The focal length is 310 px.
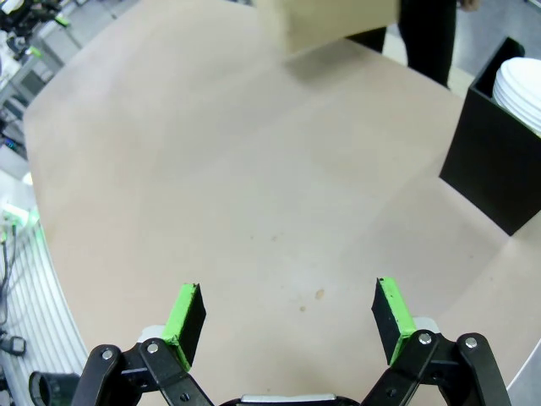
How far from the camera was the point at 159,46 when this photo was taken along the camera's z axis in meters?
0.580

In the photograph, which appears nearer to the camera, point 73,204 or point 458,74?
point 73,204

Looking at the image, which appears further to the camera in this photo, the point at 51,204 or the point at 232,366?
the point at 51,204

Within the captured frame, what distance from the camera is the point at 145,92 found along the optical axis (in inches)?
20.25

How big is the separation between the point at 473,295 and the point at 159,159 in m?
0.439

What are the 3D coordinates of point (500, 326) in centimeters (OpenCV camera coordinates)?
(23.0, 11.7, 22.9)

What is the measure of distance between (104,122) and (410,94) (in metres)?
0.532

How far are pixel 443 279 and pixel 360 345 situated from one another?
0.105 metres

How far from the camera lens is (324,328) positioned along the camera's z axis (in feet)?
0.926

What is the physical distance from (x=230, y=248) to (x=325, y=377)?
0.173 metres

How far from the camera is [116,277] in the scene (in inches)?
14.64

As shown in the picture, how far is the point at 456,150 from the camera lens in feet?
0.822

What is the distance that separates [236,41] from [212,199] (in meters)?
0.320

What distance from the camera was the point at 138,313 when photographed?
342 mm

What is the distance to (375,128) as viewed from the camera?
35.5cm

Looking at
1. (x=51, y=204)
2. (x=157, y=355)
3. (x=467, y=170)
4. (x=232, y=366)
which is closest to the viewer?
(x=157, y=355)

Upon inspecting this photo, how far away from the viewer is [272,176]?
366 millimetres

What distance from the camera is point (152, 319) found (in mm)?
334

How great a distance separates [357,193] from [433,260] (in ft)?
0.361

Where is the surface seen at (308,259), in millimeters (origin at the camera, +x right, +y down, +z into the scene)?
(39, 51, 315)

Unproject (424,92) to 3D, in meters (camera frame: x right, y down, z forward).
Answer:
(0.207, -0.157, 0.357)

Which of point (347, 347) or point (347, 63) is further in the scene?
point (347, 63)

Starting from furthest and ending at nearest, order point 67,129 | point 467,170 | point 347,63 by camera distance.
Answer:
point 67,129
point 347,63
point 467,170
